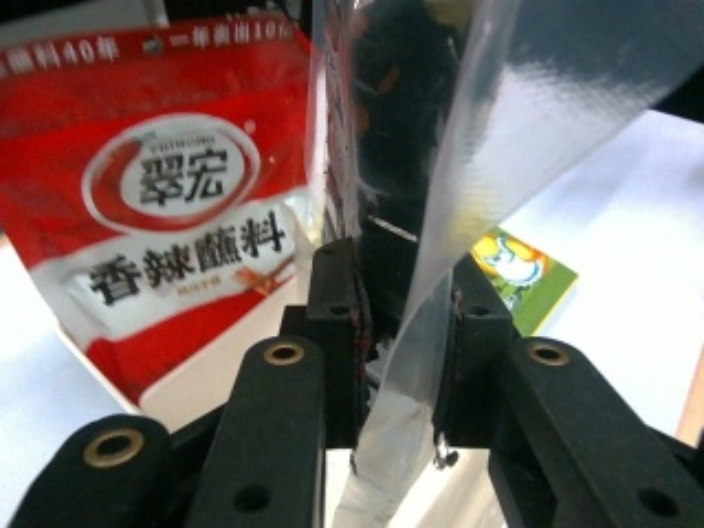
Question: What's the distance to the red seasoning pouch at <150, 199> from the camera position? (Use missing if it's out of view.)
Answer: 23.7 cm

